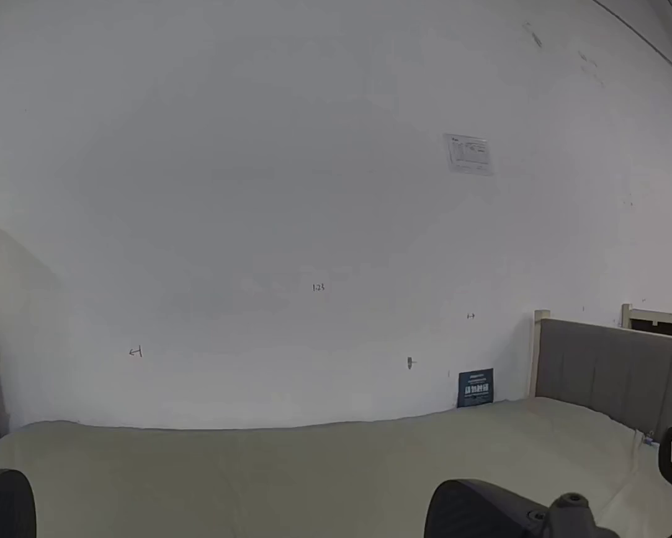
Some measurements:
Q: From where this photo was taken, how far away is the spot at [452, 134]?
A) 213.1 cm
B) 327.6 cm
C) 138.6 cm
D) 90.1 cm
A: C
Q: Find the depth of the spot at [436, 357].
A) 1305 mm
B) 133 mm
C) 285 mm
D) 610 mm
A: A
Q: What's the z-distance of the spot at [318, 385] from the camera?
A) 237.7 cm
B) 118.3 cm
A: B
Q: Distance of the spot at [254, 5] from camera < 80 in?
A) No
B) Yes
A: B
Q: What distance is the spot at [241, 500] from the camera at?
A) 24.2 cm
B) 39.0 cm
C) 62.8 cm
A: C
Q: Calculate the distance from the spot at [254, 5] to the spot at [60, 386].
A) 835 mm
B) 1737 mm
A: B
